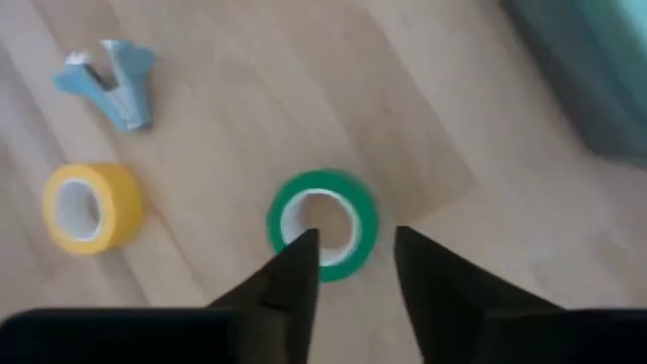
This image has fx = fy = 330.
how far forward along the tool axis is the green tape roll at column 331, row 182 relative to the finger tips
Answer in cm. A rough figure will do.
7 centimeters
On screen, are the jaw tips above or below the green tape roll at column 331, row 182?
below
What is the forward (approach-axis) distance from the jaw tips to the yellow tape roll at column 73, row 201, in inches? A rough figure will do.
5 inches
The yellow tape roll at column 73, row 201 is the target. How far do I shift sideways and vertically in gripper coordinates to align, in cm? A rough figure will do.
left by 19 centimeters, then down by 4 centimeters
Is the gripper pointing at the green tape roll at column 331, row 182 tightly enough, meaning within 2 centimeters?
yep
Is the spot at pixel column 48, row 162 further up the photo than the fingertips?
yep
